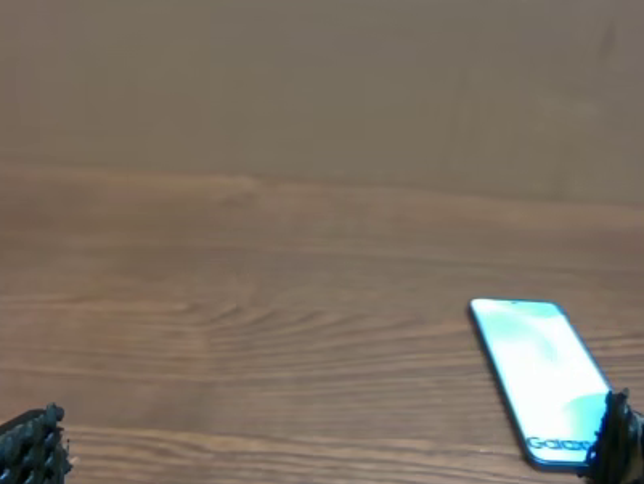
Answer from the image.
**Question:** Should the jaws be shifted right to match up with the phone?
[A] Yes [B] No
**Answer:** [A] Yes

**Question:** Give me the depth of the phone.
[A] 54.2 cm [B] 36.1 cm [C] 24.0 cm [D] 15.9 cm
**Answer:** [B] 36.1 cm

